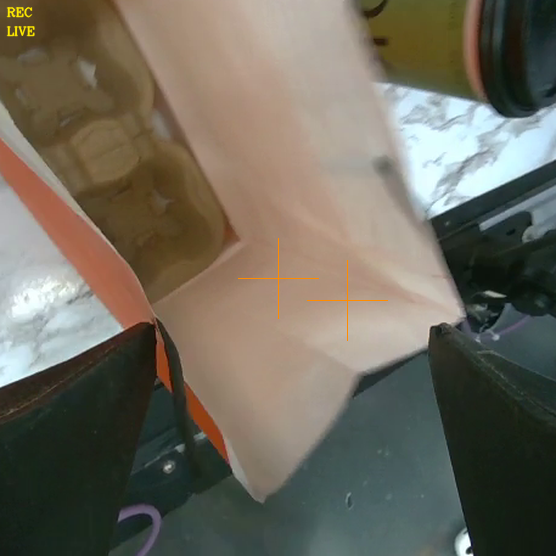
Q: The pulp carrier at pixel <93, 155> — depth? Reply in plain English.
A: Looks like 30.3 centimetres.
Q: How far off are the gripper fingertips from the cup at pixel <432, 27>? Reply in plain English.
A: About 15.6 centimetres.
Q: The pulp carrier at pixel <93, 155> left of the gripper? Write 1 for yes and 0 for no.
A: 1
